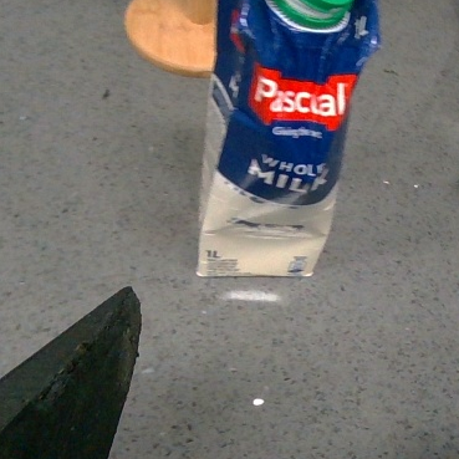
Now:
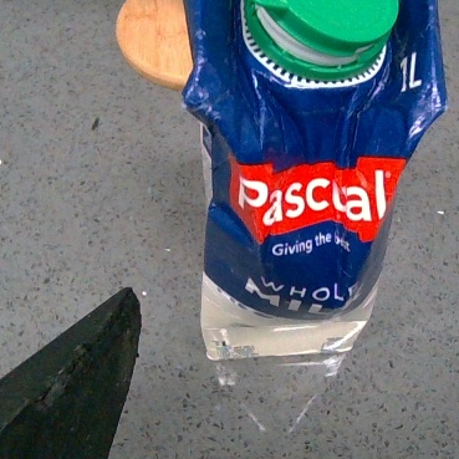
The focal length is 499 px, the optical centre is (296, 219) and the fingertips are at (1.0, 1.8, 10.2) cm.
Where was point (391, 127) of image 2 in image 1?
[348, 57]
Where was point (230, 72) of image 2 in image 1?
[260, 16]
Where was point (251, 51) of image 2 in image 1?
[270, 7]
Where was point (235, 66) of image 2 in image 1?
[262, 14]
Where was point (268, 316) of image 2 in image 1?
[260, 200]
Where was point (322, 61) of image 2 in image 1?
[312, 15]
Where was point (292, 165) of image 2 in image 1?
[290, 78]
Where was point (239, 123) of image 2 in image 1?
[264, 44]
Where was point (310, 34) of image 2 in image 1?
out of view
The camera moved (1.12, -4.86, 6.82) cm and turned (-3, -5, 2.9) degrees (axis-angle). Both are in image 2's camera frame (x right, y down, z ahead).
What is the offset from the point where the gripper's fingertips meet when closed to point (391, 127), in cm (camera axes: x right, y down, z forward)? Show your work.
In image 1: (348, 57)
Lens distortion: small
With the camera's turn undone = (348, 57) rotated by (3, 5, -2.9) degrees = (385, 22)
Disparity in y = 22 - 127 = -105 px
Pixels from centre = 22 - 219 = -197 px
Depth = (focal length * move down - pixels from centre * move ahead) / disparity = (499 * (-4.86) - (-197) * 6.82) / (-105) = (-2425.14 - (-1343.54)) / (-105) = -1081.6 / (-105) = 10.3 cm
Right of the camera = (x - centre x) * depth / focal length = (391 - 296) * 10.3 / 499 = 2.0 cm
Down from the camera = (y - centre y) * depth / focal length = (127 - 219) * 10.3 / 499 = -1.9 cm
Offset = (right, down, depth) - fingertips = (2.0, -1.9, 10.3) - (1.0, 1.8, 10.2) = (1.0, -3.7, 0.1) cm
If I closed now, would that point be between the fingertips? no
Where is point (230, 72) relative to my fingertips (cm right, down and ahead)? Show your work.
In image 1: (260, 16)
Lens distortion: small
With the camera's turn undone = (260, 16) rotated by (3, 5, -2.9) degrees = (292, -13)
Disparity in y = -13 - 72 = -85 px
Pixels from centre = -13 - 219 = -232 px
Depth = (focal length * move down - pixels from centre * move ahead) / disparity = (499 * (-4.86) - (-232) * 6.82) / (-85) = (-2425.14 - (-1582.24)) / (-85) = -842.9 / (-85) = 9.9 cm
Right of the camera = (x - centre x) * depth / focal length = (230 - 296) * 9.9 / 499 = -1.3 cm
Down from the camera = (y - centre y) * depth / focal length = (72 - 219) * 9.9 / 499 = -2.9 cm
Offset = (right, down, depth) - fingertips = (-1.3, -2.9, 9.9) - (1.0, 1.8, 10.2) = (-2.3, -4.7, -0.3) cm
If I closed now, would that point be between the fingertips? no
